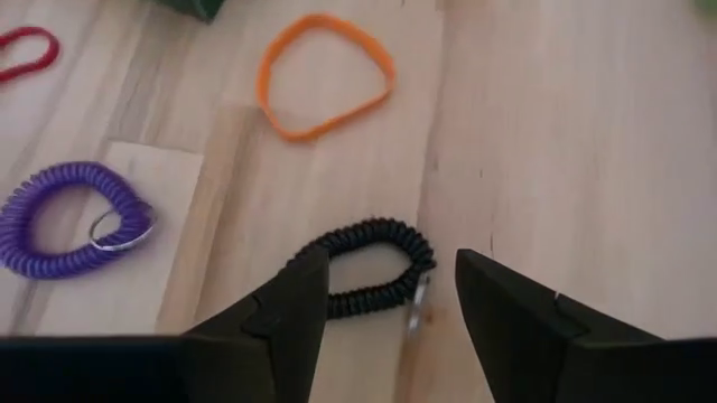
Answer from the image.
Query: I'd like the distance from the camera to the surface at x=78, y=43.
Result: 16.6 cm.
Query: I'd like the distance from the camera to the surface at x=570, y=234.
Result: 14.5 cm.
Query: I'd like the distance from the camera to the surface at x=485, y=309.
Result: 8.6 cm.
Query: I'd like the distance from the camera to the surface at x=344, y=362.
Result: 13.2 cm.
Query: I'd like the distance from the camera to the surface at x=169, y=163.
Result: 15.1 cm.
